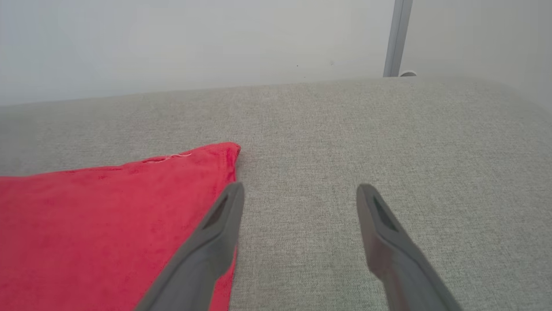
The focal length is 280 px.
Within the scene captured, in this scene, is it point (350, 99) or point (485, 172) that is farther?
point (350, 99)

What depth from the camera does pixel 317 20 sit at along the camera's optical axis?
0.475 meters

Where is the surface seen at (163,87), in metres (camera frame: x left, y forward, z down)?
(0.210, 0.545, -0.127)

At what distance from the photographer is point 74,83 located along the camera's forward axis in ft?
1.754

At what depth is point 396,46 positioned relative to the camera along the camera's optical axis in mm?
545

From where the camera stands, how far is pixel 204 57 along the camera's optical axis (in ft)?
1.674

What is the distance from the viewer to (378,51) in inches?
20.11

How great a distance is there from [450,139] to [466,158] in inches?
1.01

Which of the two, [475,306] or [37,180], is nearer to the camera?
[475,306]

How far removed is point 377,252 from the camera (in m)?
0.082

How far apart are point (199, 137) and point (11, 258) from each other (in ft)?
0.523

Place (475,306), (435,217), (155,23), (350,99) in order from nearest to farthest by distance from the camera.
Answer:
1. (475,306)
2. (435,217)
3. (350,99)
4. (155,23)

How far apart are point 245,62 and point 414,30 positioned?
35.1cm

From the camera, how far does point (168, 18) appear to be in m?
0.467

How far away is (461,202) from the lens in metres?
0.203

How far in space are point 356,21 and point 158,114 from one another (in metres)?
0.362

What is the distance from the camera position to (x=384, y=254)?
0.079 m

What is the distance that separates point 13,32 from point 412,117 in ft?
2.048

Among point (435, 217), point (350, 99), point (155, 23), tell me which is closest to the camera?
point (435, 217)

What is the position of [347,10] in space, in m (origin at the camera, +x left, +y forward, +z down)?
(-0.120, 0.465, -0.245)

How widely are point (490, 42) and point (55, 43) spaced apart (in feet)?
2.755

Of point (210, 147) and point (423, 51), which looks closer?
point (210, 147)

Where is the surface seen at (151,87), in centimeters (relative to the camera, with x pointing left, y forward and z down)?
(23.2, 54.4, -12.6)
